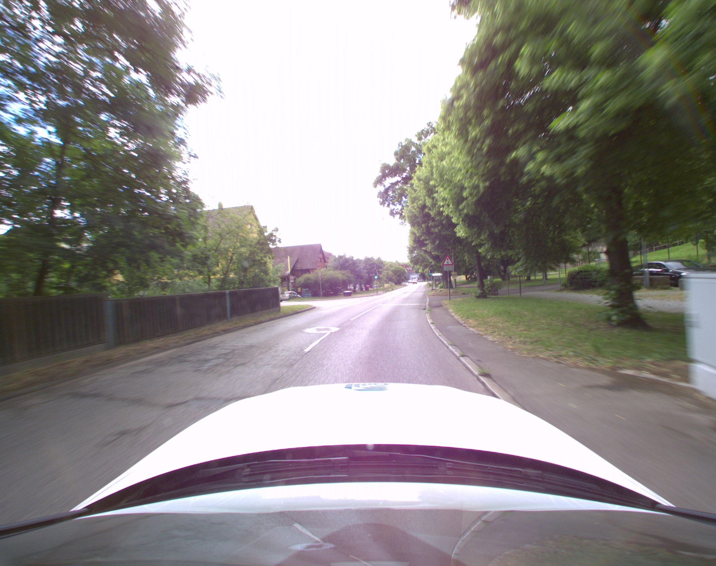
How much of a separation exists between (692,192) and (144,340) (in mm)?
10429

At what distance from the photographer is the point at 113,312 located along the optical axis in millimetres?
5587

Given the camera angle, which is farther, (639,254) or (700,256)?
(639,254)

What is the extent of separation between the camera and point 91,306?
204 inches

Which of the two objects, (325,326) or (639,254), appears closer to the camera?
(639,254)

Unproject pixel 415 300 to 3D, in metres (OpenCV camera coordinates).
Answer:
(4.66, 1.69, 23.85)

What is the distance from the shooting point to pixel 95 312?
17.2 ft

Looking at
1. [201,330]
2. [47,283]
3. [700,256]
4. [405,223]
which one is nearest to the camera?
[700,256]

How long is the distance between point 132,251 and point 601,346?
1206cm

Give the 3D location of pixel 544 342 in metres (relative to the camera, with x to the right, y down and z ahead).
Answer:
(3.41, 1.14, 5.04)

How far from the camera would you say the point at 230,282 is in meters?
15.2

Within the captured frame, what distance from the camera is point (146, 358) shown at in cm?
557

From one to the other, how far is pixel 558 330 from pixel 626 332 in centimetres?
117

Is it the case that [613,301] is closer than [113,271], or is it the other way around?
[613,301]

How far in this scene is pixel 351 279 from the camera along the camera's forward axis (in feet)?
135

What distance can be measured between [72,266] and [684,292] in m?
13.5

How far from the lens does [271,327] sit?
31.1 ft

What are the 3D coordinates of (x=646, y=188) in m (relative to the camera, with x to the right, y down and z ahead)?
(7.89, -2.57, 7.46)

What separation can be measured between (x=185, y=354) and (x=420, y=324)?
288 inches

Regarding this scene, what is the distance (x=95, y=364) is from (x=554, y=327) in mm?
9816

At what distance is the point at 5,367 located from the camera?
3.99m

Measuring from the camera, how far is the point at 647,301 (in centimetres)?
1109

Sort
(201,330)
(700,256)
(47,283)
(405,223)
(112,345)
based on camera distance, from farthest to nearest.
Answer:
1. (405,223)
2. (47,283)
3. (201,330)
4. (112,345)
5. (700,256)
